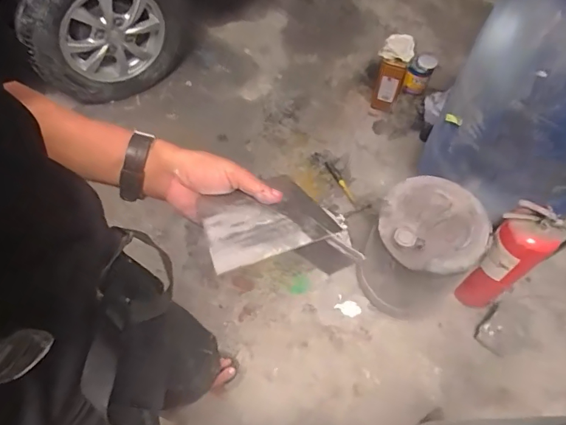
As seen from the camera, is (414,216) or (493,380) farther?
(493,380)

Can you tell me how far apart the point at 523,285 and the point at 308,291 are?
0.79m

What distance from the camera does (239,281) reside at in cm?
156.5

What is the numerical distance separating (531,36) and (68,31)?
142.9cm

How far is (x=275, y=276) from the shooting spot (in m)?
1.60

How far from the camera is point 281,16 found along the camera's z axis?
244.2 centimetres

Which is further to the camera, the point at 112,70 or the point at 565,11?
the point at 112,70

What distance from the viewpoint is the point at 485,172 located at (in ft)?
4.15

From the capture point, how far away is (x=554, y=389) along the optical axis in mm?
1334

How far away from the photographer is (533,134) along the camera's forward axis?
3.529 feet

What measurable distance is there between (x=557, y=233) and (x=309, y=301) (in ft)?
2.54

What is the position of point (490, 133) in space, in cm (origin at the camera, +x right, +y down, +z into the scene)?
(54.3, -20.6, 118.5)

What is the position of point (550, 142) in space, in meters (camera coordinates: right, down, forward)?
(0.627, -0.165, 1.059)

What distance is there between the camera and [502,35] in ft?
3.84

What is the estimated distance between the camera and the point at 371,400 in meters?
1.36

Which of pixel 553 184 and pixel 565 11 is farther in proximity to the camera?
pixel 553 184

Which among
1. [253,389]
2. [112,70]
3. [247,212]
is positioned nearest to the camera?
[247,212]

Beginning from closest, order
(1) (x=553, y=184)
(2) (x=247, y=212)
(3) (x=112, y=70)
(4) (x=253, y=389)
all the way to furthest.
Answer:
(2) (x=247, y=212), (1) (x=553, y=184), (4) (x=253, y=389), (3) (x=112, y=70)

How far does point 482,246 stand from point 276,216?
0.90 m

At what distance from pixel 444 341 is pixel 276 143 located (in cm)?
103.9

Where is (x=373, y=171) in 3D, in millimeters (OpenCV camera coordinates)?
(366, -166, 1829)

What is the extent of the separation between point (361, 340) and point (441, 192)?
21.30 inches

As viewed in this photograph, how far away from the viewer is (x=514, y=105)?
107.5 centimetres
